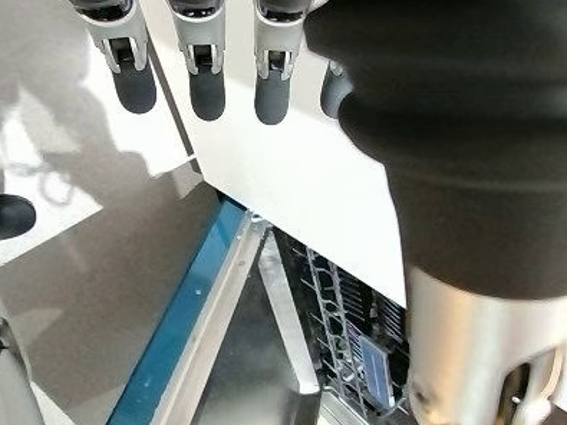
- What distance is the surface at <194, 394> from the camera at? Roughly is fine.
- 47 cm
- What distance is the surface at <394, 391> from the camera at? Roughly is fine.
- 68 cm
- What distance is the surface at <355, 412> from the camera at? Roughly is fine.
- 84 cm
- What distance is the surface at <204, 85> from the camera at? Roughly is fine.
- 19 cm
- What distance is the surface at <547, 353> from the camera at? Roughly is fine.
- 8 cm
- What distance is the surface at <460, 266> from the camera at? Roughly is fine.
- 7 cm
